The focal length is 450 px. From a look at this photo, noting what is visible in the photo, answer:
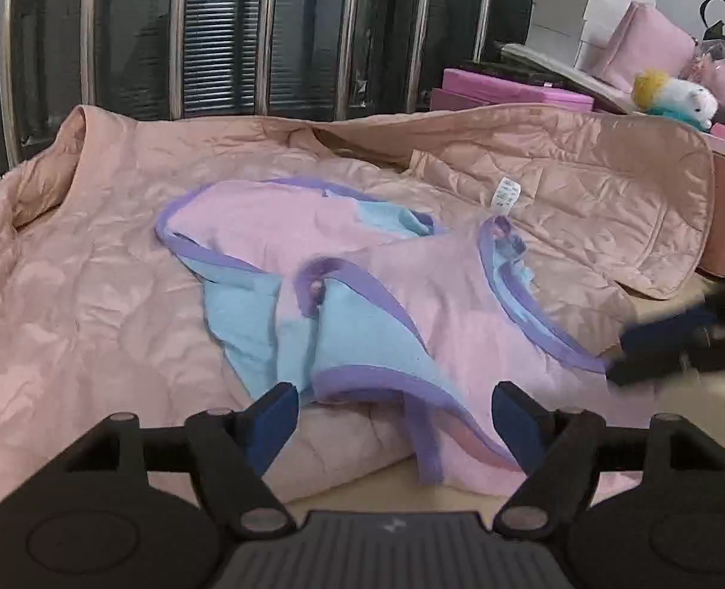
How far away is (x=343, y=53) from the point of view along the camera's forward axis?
0.632 m

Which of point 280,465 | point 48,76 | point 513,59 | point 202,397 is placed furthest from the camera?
point 513,59

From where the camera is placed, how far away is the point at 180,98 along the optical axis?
571mm

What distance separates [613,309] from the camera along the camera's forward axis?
1.001 feet

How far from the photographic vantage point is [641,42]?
0.509 meters

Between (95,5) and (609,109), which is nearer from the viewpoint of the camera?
(95,5)

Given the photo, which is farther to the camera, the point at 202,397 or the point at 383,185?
the point at 383,185

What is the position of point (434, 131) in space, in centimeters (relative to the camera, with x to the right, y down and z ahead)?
(8.9, -20.7, 53.4)

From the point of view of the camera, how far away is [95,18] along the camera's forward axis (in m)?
0.444

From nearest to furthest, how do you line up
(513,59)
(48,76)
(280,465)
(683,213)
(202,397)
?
(280,465) → (202,397) → (683,213) → (48,76) → (513,59)

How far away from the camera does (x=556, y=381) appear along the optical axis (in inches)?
9.58

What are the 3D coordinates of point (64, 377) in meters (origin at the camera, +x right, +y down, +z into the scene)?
(-0.172, 0.048, 0.211)

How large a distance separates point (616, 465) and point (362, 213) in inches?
14.63

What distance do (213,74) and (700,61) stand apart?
2.705 feet

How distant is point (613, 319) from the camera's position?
0.298m

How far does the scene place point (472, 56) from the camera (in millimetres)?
737

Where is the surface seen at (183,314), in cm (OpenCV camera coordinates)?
(-11.7, 1.4, 27.7)

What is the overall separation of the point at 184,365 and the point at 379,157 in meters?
0.432

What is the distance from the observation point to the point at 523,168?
21.01 inches

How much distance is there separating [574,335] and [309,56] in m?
0.618

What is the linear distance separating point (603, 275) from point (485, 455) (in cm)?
23.0

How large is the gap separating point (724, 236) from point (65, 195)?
751mm

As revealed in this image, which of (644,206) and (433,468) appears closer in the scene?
(433,468)
